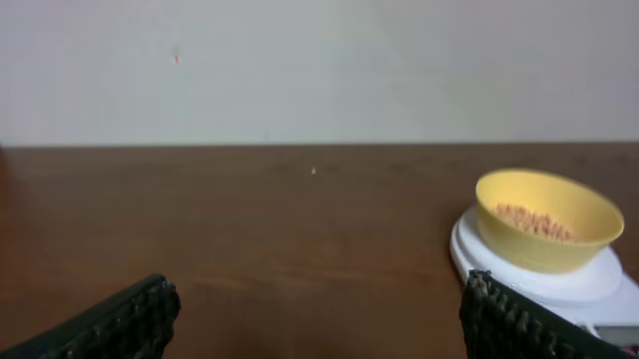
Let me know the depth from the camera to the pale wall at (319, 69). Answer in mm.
545 mm
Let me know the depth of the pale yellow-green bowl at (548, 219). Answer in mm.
332 mm
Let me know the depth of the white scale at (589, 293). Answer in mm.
271 mm
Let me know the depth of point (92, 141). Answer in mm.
579 mm
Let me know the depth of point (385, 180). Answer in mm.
493 mm
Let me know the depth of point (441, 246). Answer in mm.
362 mm
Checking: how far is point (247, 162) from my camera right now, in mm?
543 mm
